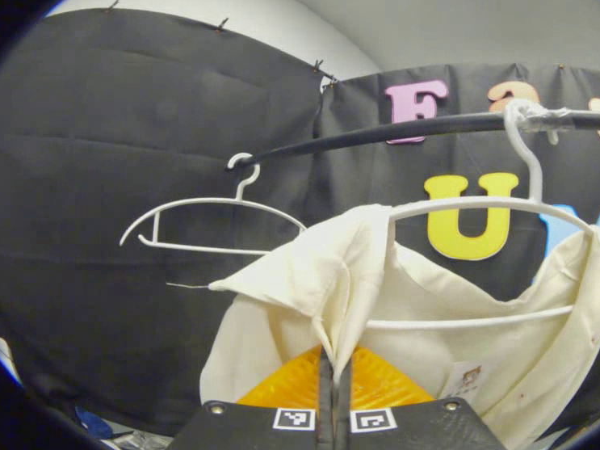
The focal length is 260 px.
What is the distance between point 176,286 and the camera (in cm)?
78.1

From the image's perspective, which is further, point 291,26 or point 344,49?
point 344,49

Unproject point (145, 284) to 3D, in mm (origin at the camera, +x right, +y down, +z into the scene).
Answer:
(-508, 221, 711)

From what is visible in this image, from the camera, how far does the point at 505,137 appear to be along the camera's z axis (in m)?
0.622

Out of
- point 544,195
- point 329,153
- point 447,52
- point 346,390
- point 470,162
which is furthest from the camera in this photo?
point 447,52

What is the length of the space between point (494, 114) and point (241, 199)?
41.1 cm

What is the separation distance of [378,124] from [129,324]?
4.243 ft

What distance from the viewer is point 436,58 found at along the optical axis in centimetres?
160.9

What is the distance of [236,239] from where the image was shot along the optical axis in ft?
3.024

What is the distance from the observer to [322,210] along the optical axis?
107.6cm

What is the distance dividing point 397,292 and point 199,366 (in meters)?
0.975

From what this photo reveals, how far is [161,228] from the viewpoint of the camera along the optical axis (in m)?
0.743

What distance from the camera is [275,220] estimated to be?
103.1 cm

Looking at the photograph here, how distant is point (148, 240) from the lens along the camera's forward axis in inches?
28.40

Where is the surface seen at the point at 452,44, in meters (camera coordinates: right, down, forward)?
(1.207, -1.724, 1.336)

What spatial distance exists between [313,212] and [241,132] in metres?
0.483

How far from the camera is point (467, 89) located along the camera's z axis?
72.8 cm

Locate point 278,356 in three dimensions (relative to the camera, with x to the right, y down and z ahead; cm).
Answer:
(-1.5, 8.9, 13.5)

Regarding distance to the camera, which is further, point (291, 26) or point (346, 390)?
point (291, 26)

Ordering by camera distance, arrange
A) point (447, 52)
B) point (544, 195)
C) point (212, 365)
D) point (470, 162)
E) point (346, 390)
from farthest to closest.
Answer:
point (447, 52) > point (470, 162) > point (544, 195) > point (212, 365) > point (346, 390)

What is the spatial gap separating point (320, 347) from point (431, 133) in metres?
0.220

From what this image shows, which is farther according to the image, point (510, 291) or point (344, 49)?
point (344, 49)

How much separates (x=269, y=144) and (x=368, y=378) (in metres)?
1.036
